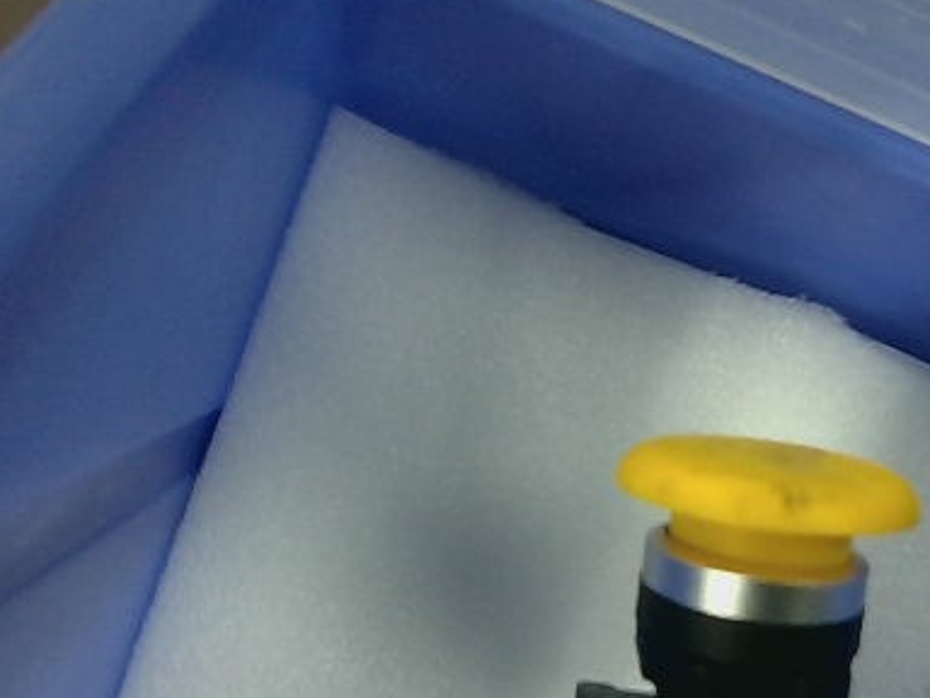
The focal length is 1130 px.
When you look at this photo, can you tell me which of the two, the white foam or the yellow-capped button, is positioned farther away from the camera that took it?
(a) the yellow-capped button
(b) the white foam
b
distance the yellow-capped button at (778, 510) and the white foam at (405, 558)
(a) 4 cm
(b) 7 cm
b
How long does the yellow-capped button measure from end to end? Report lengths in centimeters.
4 cm
